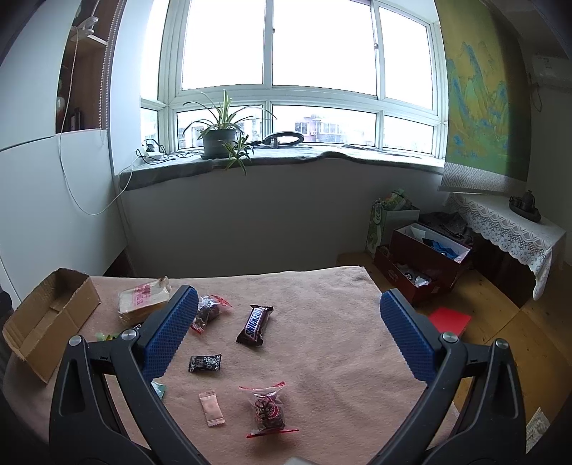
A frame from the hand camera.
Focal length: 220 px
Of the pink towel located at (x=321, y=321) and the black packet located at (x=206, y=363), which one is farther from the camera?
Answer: The pink towel.
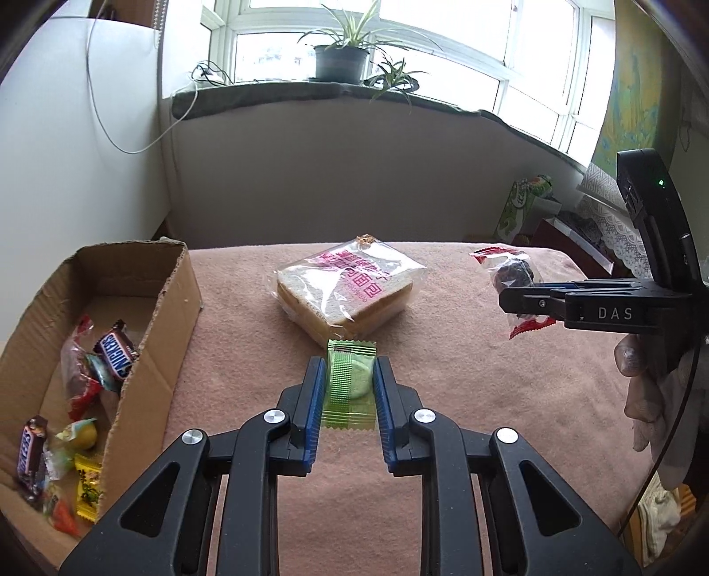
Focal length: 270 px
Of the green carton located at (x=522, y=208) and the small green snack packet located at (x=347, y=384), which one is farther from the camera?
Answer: The green carton.
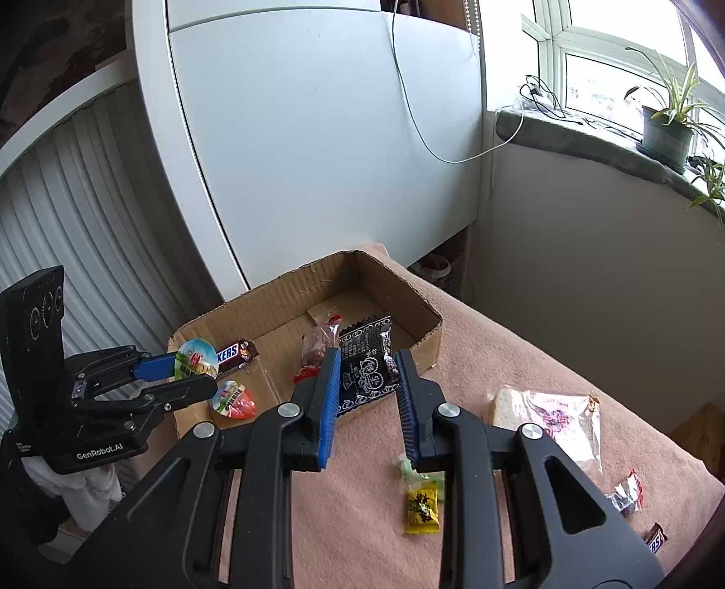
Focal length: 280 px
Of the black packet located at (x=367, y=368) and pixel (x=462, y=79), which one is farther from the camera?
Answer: Pixel (x=462, y=79).
